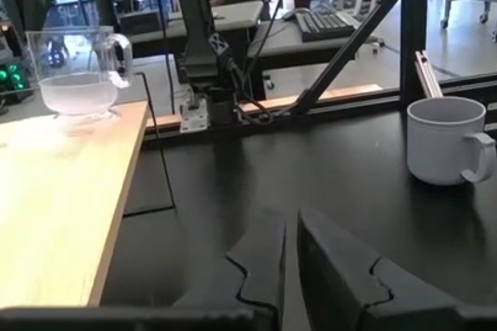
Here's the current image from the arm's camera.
Q1. which way to slide the handle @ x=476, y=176 so it lines up with the gripper, left or right in the photo?
A1. left

Q2. Toward which side edge of the image should the grey mug be moved to line up with the gripper?
A2. left

Q3. Determine whether a 20 centimeters forward translation of the gripper leaves the fingertips short of the point level with the grey mug. True or false?
A3. true

